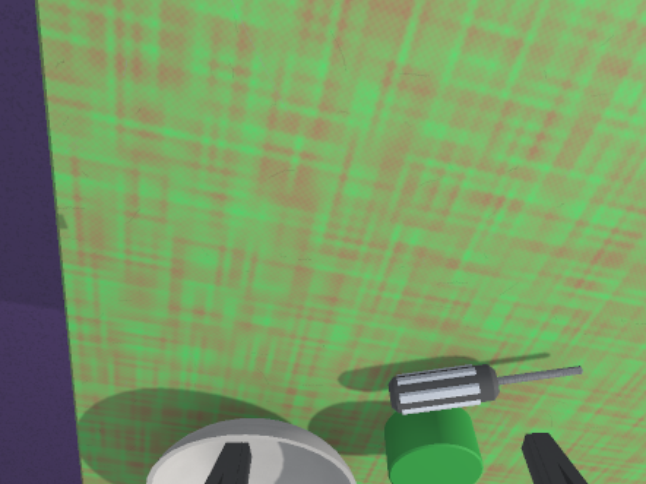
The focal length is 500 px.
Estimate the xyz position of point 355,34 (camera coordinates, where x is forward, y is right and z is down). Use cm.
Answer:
(16.6, 1.1, -6.9)

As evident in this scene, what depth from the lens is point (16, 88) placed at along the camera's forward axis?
1100mm

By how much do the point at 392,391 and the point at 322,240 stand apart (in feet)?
0.298

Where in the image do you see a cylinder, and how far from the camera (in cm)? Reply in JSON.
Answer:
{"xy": [431, 452], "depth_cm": 25.1}

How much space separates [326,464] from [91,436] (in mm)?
139

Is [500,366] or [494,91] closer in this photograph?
[494,91]

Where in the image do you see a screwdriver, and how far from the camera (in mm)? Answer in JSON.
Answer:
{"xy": [456, 386], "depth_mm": 241}

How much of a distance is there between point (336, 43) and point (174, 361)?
176 mm

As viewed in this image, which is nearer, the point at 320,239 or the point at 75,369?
the point at 320,239

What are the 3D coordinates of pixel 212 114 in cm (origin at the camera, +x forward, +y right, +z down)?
(18.2, -4.0, -4.6)

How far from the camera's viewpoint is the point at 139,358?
255mm

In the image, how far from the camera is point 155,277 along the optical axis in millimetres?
225

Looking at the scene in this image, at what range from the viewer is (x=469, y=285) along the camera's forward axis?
0.739ft

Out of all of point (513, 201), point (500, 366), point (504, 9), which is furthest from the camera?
point (500, 366)

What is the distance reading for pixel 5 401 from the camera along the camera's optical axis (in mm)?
1698

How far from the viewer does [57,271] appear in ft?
4.529

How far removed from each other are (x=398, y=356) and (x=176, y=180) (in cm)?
13.8

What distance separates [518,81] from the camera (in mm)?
173

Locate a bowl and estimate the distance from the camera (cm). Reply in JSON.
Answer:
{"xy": [276, 478], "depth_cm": 31.0}

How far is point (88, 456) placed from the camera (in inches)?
12.00
